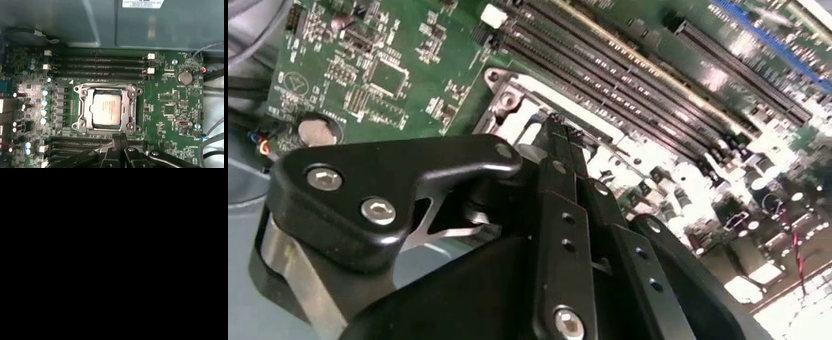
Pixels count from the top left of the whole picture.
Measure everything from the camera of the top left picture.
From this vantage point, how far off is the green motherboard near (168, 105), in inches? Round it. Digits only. 8
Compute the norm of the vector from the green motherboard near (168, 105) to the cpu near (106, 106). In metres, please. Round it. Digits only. 0.09
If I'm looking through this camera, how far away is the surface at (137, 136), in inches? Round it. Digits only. 8
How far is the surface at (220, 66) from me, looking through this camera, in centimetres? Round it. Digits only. 22
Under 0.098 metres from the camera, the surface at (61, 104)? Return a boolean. false
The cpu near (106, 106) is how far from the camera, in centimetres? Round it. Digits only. 20
